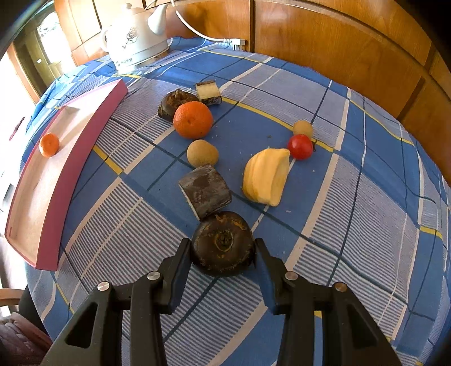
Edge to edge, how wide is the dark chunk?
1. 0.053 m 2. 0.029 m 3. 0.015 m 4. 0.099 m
2
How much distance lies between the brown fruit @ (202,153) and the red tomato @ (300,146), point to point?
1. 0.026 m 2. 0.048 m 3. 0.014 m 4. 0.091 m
4
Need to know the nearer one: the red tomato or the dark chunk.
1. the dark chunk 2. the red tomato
1
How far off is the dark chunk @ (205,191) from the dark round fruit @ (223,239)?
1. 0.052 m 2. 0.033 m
2
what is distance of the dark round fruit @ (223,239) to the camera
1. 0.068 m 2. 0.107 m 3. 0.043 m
2
